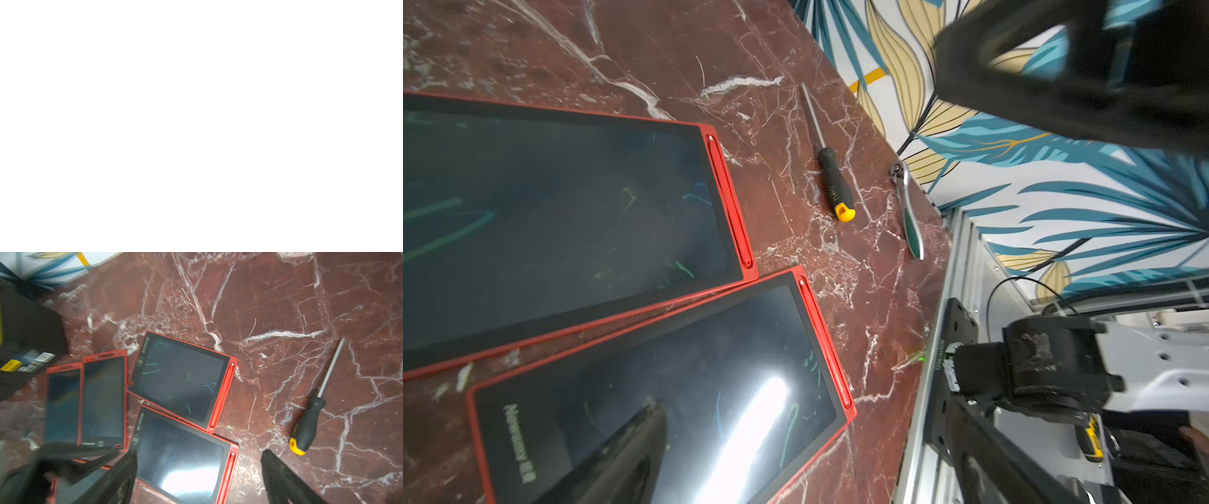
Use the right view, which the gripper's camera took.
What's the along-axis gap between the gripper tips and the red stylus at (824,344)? 14 cm ahead.
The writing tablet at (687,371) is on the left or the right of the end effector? Left for the writing tablet at (687,371).
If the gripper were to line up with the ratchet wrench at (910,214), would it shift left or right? Should be right.
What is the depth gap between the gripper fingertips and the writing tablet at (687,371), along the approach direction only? It's 8 cm.
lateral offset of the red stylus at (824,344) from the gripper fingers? 2 cm to the right or so.
